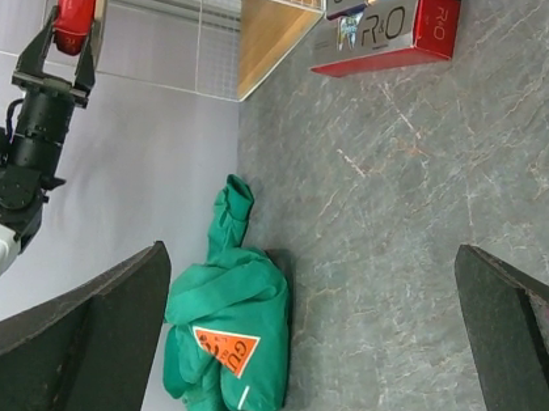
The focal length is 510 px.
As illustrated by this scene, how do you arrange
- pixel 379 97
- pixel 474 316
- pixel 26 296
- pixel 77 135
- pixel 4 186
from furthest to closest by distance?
1. pixel 77 135
2. pixel 26 296
3. pixel 4 186
4. pixel 379 97
5. pixel 474 316

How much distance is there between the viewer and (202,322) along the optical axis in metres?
0.665

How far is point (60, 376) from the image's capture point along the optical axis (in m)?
0.091

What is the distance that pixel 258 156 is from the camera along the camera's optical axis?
78.7cm

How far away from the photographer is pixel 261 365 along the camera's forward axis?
60.5 centimetres

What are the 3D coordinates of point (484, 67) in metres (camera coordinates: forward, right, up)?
(0.362, 0.155, 0.102)

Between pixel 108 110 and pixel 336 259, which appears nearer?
pixel 336 259

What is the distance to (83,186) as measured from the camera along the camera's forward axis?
843mm

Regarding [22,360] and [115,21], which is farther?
[115,21]

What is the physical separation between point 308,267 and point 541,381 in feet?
1.666

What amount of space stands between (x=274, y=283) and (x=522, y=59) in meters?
0.374

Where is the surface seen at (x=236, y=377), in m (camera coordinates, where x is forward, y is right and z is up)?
(0.645, -0.045, -0.212)

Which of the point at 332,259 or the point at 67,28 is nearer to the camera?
the point at 332,259

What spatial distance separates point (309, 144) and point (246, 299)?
199 millimetres

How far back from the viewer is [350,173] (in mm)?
529

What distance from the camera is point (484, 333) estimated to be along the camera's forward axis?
123 mm

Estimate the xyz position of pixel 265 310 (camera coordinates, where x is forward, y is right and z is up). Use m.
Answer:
(0.604, -0.009, -0.122)

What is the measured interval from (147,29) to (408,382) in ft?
2.472

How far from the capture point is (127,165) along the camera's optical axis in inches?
34.33

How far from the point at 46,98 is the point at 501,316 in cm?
62.4

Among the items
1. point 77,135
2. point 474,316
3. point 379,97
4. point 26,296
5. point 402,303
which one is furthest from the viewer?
point 77,135

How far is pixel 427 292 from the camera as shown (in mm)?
402

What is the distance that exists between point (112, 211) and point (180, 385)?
0.980 ft
